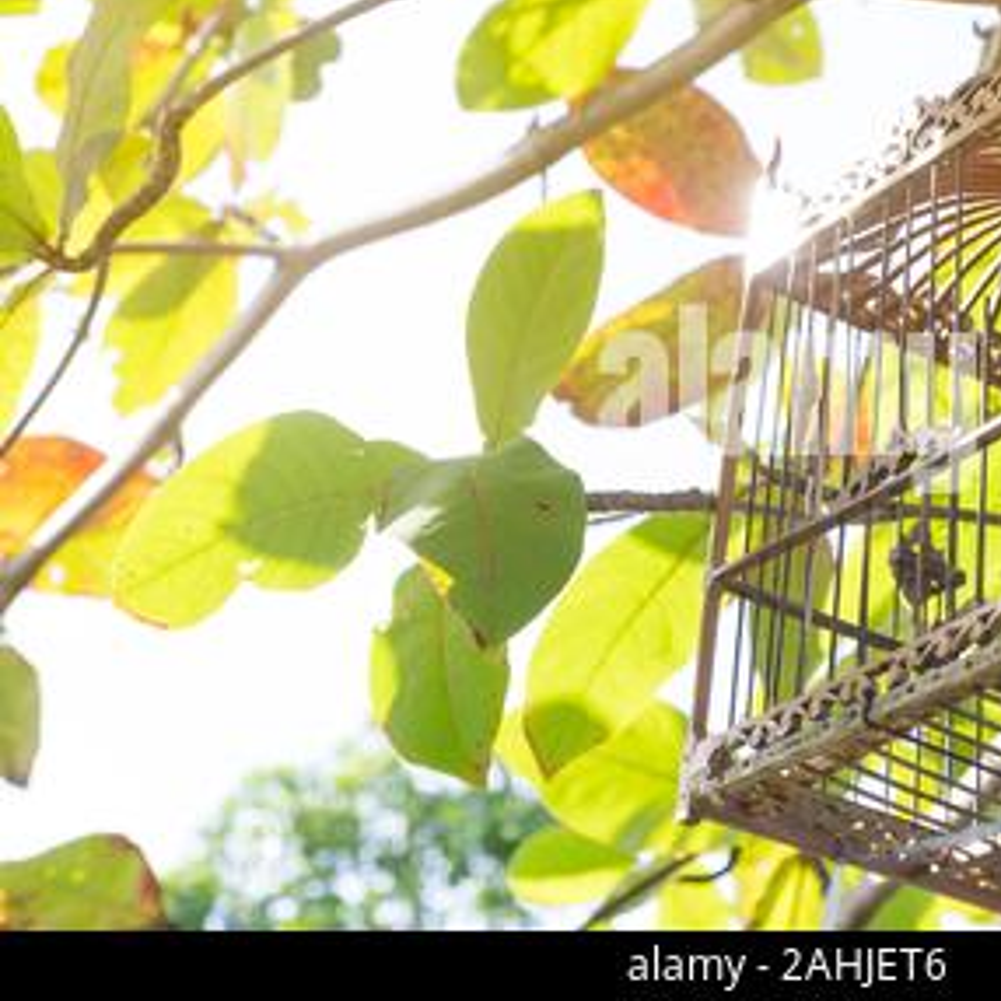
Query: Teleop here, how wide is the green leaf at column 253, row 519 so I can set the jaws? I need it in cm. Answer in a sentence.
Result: The real width of the green leaf at column 253, row 519 is roughly 7.6 cm.
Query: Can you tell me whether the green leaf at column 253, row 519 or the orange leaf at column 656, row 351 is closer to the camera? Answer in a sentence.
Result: In the comparison between the green leaf at column 253, row 519 and the orange leaf at column 656, row 351, the closer to the camera is the green leaf.
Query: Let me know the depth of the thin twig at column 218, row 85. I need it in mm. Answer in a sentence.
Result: From where the picture was taken, the thin twig at column 218, row 85 is about 1928 mm away.
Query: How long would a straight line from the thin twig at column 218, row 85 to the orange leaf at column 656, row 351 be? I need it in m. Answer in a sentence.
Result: distance from the thin twig at column 218, row 85 to the orange leaf at column 656, row 351 is roughly 0.275 m
